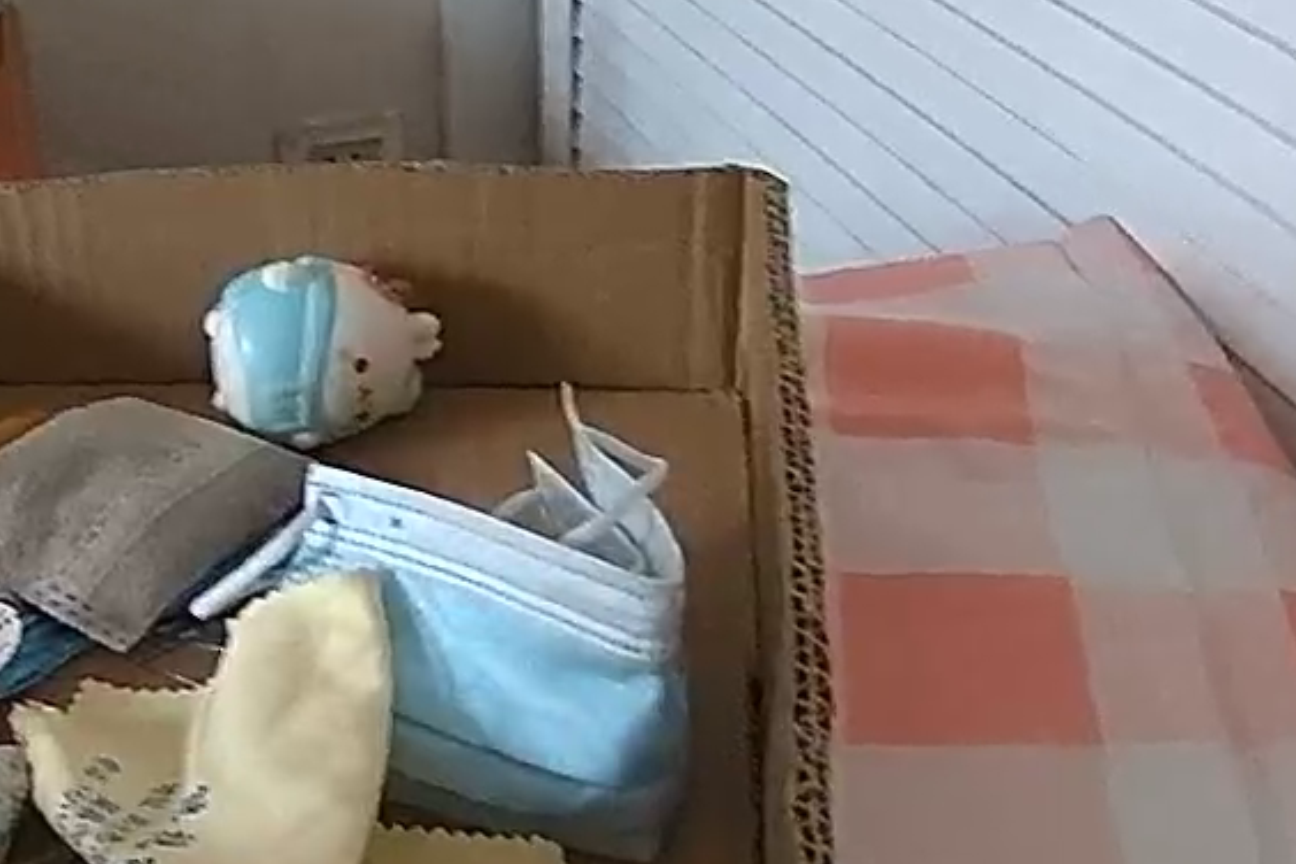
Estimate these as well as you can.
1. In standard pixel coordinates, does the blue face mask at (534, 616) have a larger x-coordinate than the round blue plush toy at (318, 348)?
yes
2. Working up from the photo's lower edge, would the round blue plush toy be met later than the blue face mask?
yes
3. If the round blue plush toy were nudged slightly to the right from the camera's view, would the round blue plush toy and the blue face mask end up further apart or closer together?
closer together
